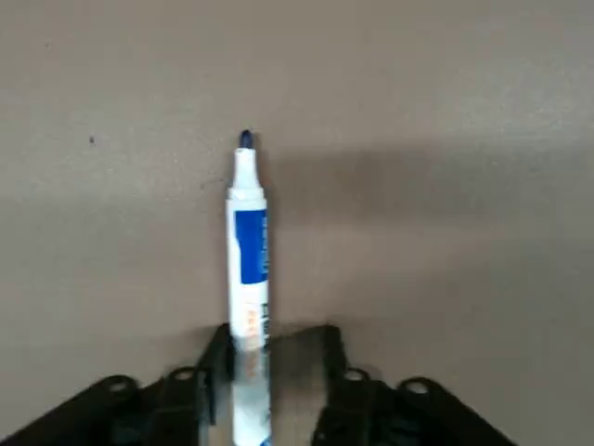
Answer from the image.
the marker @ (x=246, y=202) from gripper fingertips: 2.6 in
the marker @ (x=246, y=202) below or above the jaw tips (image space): above
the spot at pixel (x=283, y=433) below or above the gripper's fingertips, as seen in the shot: below
